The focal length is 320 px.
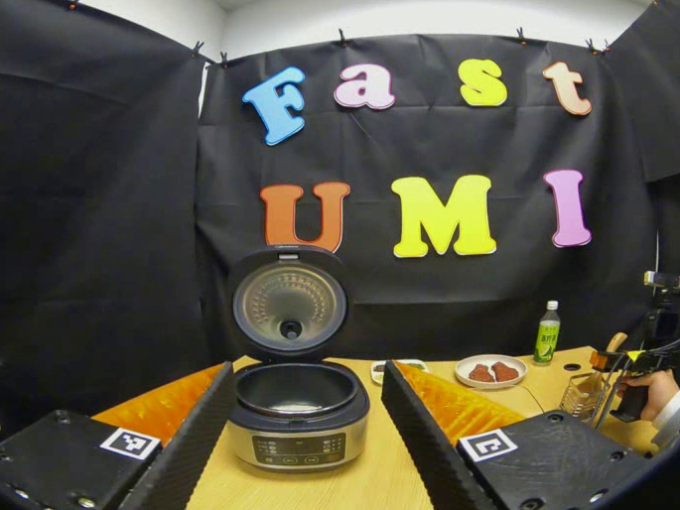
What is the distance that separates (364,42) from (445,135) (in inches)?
22.87

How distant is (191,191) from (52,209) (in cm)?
55.4

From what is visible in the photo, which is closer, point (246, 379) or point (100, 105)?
point (246, 379)

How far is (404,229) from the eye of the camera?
1057 millimetres

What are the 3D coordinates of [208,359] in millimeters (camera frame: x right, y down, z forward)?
(-521, 496, 1144)

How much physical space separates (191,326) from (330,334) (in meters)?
0.760

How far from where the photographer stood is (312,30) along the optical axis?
57.65 inches

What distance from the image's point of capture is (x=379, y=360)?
3.436 ft

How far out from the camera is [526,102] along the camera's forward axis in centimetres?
92.3

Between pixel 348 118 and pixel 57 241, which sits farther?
pixel 348 118

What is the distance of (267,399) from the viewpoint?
18.51 inches

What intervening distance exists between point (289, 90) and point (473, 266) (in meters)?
1.020

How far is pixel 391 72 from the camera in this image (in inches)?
40.61

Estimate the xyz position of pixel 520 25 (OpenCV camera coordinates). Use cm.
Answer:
(87.1, -115.9, 88.8)

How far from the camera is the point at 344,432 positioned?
37.1 cm

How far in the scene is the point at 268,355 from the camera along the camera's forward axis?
0.543 meters

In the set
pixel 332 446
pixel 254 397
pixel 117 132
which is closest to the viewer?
pixel 332 446

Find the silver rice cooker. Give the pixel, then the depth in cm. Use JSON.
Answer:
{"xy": [299, 415], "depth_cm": 38.1}
